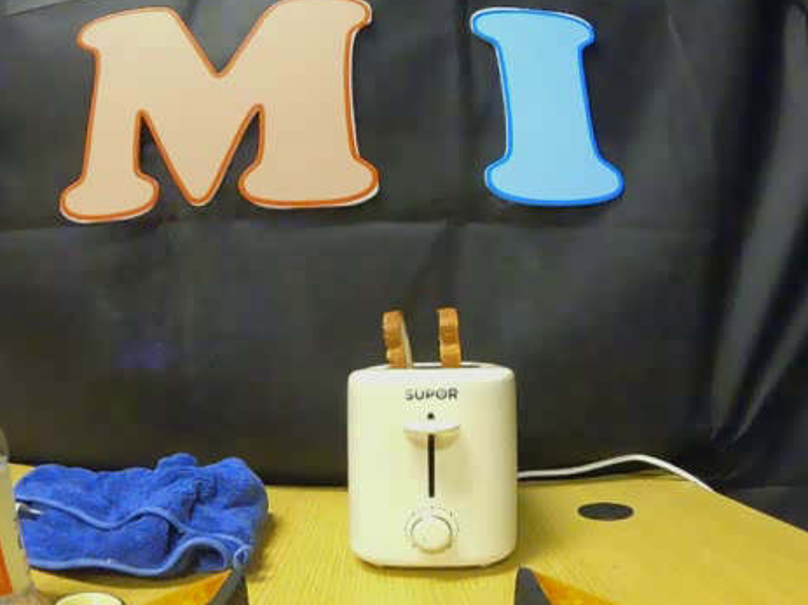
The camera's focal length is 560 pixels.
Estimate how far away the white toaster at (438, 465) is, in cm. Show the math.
True size ≈ 12.6 cm
Opposite edges: (347, 467), (514, 464)
Apparent size = sqrt((514 - 347)^2 + (467 - 464)^2) = 167 px
Depth = focal length * true size / apparent size = 560 * 12.6 / 167 = 42.3 cm
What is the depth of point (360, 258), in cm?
63.4
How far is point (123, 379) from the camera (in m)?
0.640
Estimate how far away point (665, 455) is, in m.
0.630
